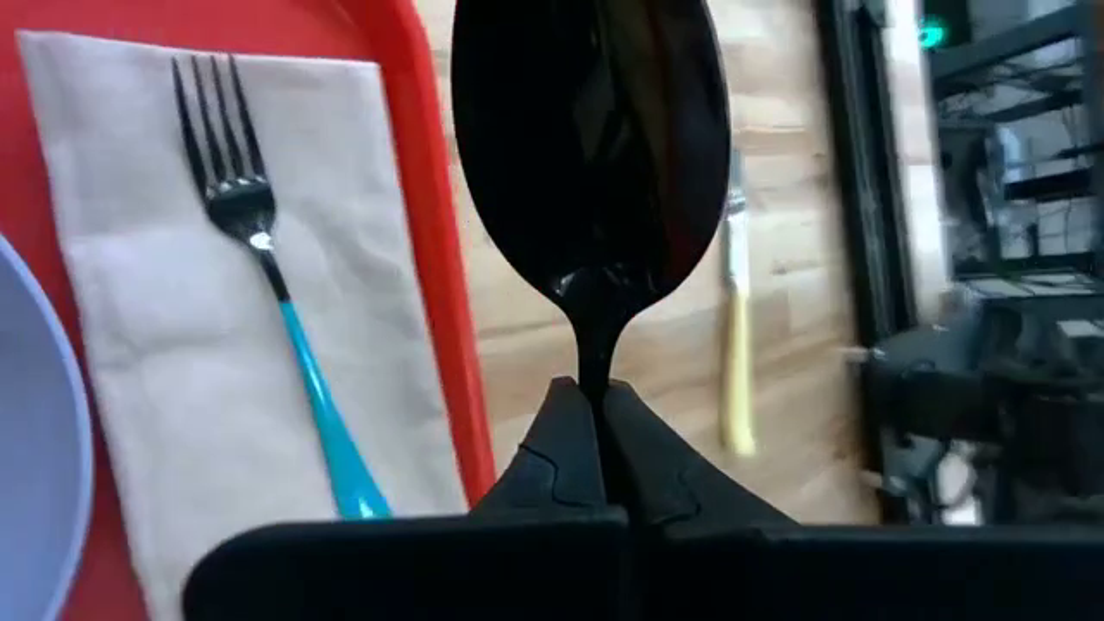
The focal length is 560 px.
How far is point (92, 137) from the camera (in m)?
0.19
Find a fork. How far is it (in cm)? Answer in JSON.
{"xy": [232, 181], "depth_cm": 21.7}
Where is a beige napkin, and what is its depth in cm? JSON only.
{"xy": [204, 411], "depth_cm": 20.8}
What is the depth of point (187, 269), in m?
0.21
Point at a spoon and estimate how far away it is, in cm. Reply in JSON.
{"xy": [592, 97], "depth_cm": 9.1}
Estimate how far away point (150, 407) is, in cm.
19.7
